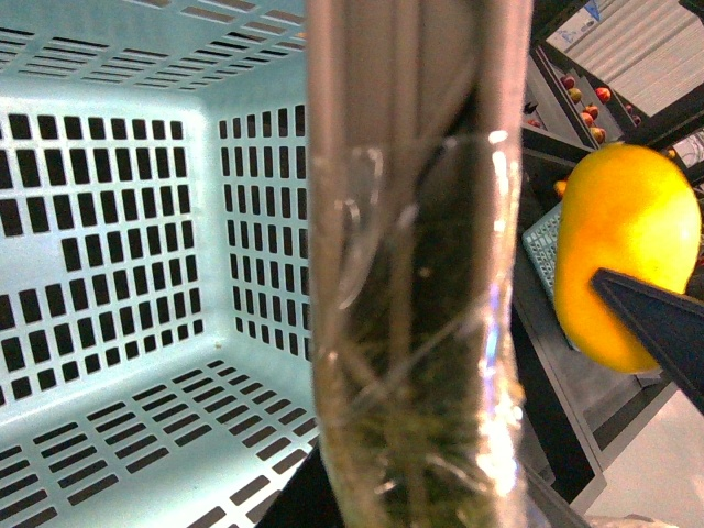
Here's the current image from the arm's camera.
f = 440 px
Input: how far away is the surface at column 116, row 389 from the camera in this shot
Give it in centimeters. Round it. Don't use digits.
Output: thirty-one centimetres
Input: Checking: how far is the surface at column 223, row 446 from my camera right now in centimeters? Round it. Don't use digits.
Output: twenty-seven centimetres
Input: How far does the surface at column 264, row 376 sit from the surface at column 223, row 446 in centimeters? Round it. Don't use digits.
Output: seven centimetres
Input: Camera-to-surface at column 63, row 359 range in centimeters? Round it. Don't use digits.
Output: twenty-nine centimetres
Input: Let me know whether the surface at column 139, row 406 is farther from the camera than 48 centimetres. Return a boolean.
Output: false
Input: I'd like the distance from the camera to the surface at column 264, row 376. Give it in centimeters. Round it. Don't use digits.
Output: thirty-four centimetres
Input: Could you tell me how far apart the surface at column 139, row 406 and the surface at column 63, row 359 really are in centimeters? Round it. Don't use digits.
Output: six centimetres
